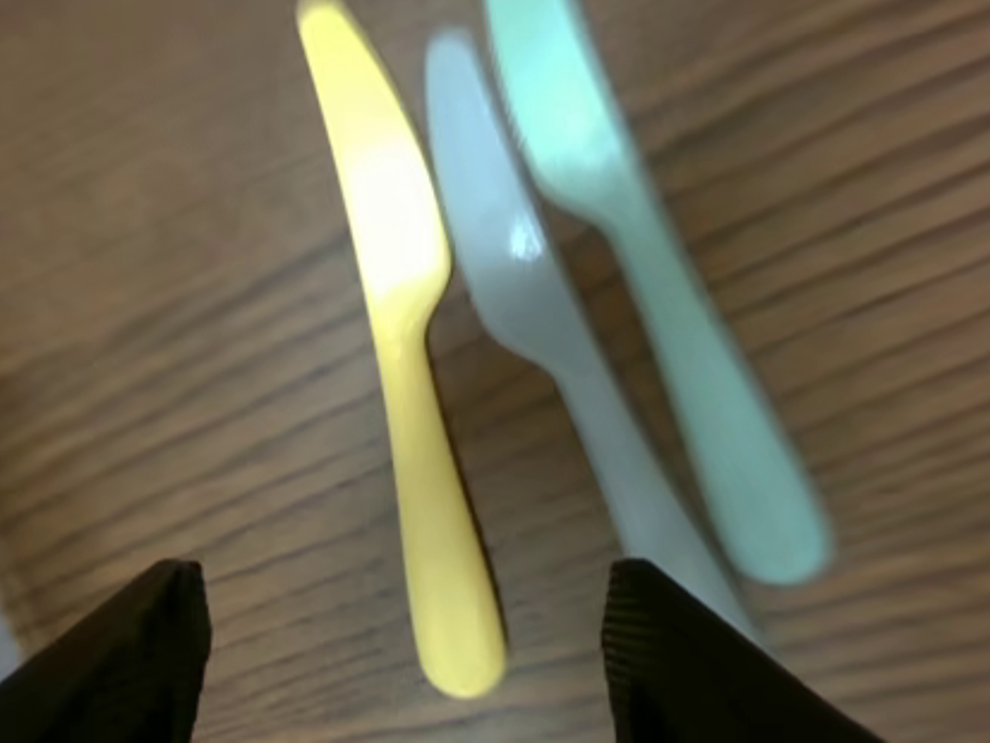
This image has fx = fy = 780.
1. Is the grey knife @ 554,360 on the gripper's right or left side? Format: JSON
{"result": "right"}
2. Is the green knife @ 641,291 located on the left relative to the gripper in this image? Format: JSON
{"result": false}
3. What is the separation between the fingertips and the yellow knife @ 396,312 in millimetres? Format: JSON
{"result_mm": 101}
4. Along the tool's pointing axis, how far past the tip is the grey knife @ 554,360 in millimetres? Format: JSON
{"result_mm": 94}
